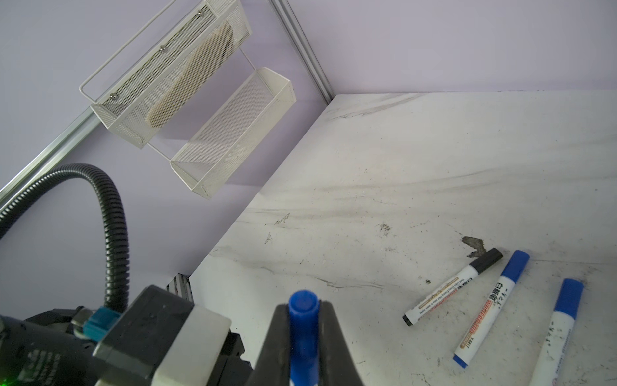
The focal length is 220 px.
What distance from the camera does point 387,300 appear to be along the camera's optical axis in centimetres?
32.0

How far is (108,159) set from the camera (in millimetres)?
488

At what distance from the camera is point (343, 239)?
0.413 m

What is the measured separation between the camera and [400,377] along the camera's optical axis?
26.8 centimetres

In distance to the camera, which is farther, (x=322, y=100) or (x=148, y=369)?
(x=322, y=100)

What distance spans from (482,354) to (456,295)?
0.184 feet

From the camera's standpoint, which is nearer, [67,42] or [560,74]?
[560,74]

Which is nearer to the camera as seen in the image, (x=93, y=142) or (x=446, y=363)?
(x=446, y=363)

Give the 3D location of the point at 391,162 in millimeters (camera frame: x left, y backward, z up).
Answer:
(-166, -451, 58)

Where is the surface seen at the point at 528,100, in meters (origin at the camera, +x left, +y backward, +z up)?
(-0.352, -0.361, 0.139)

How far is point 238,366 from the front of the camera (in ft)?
0.506

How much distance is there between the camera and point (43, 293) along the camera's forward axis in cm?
49.5

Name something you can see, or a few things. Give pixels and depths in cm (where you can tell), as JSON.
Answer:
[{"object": "two-tier mesh shelf", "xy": [228, 133]}, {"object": "beige cloth", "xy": [194, 71], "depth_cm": 41.7}, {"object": "loose cap", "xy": [304, 325], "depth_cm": 8.3}]

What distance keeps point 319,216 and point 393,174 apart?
0.554 ft

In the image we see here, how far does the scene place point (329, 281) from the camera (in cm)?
38.4

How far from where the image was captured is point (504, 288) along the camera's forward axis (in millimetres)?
250

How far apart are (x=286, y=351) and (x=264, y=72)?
24.34 inches

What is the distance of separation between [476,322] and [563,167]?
219mm
